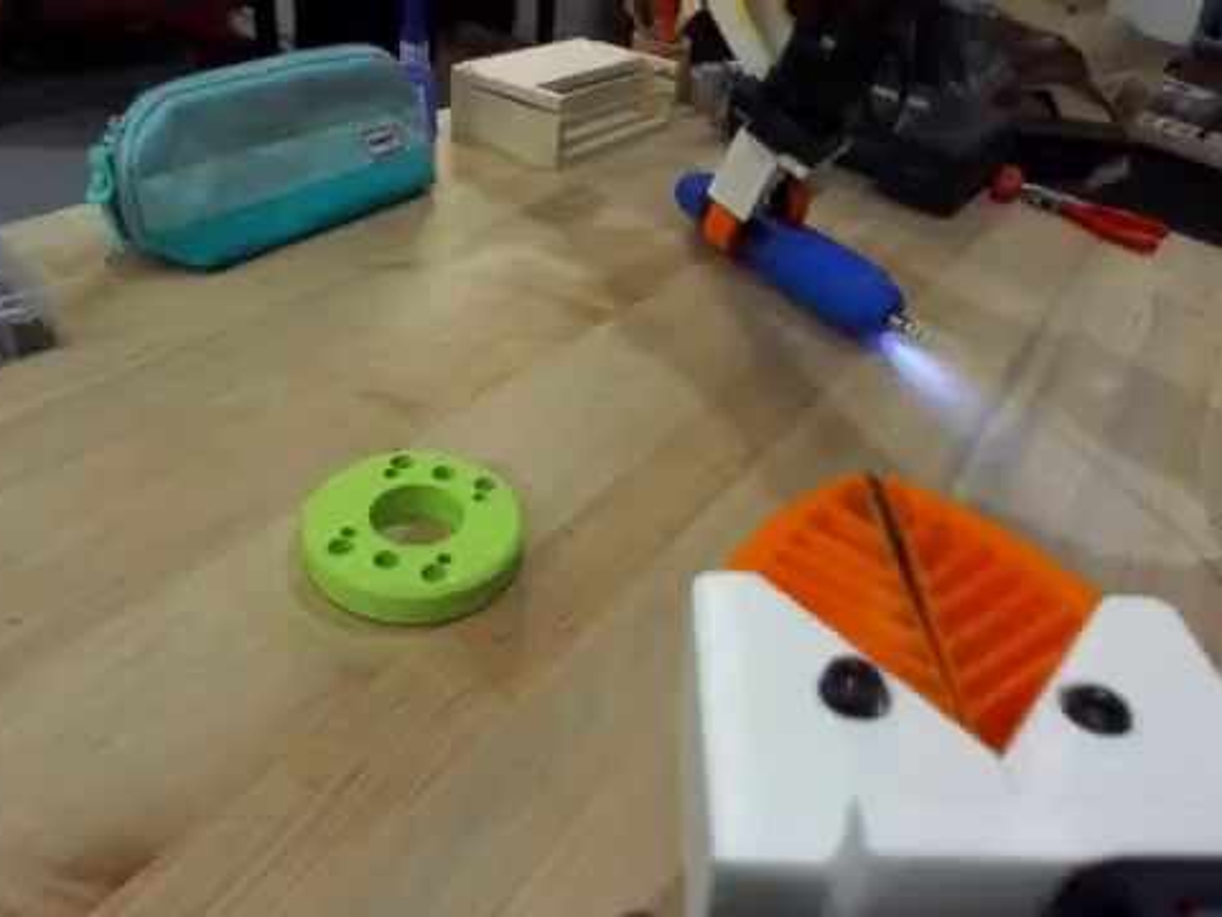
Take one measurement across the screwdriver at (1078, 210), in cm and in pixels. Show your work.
Physical span: about 15.6 cm
Edge pixels: (992, 178), (1162, 241)
Apparent span = sqrt((1162 - 992)^2 + (241 - 178)^2) = 181 px
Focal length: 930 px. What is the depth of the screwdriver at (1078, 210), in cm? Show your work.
Depth = focal length * physical span / apparent span = 930 * 15.6 / 181 = 80.2 cm
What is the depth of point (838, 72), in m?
0.56
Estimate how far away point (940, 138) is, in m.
0.79
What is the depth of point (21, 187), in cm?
129.0
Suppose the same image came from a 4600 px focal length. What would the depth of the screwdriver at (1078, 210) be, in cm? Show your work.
Depth = focal length * physical span / apparent span = 4600 * 15.6 / 181 = 396.5 cm
